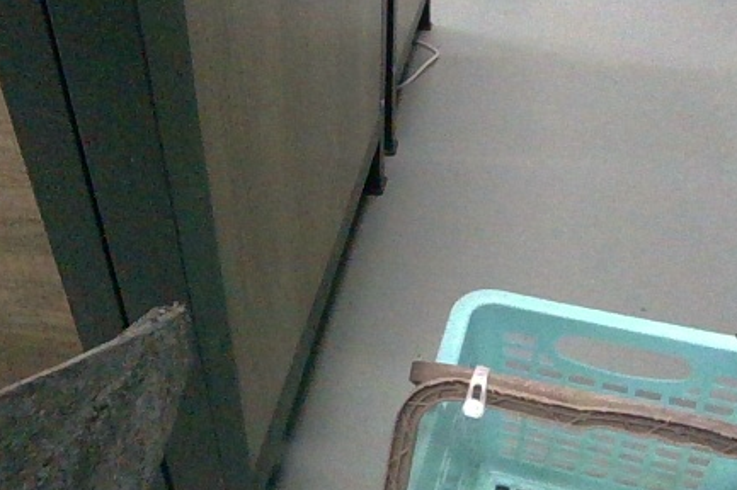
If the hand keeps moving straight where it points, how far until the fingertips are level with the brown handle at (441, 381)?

I'd say 8.1 in.

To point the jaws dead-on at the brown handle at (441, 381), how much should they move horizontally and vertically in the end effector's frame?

Shift 0.8 in right and 9.1 in down.

